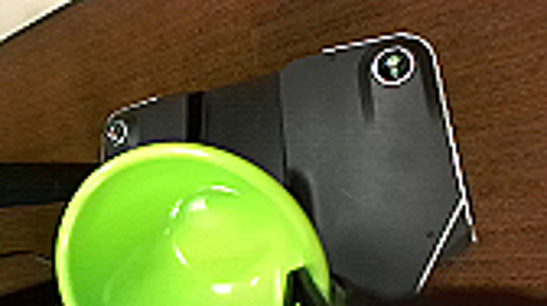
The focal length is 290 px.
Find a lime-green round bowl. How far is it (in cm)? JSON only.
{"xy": [187, 232], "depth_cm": 16.7}
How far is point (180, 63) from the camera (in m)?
0.73
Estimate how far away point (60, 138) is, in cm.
99.4
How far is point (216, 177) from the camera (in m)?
0.15
